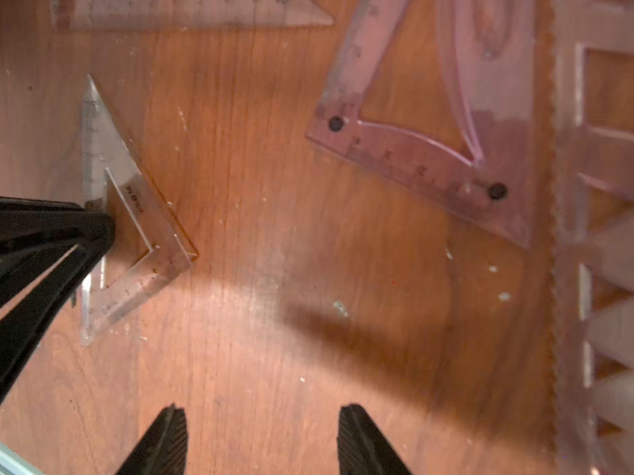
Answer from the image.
Operator: If this photo were rotated a full 360 degrees, would the small set square located at [130, 198] end up to the left or right of the purplish set square located at [416, 159]?
Robot: Left
Operator: If the purplish set square located at [416, 159] tows the small set square located at [130, 198] behind it, which way is the pair heading in the image, right or left?
Robot: Right
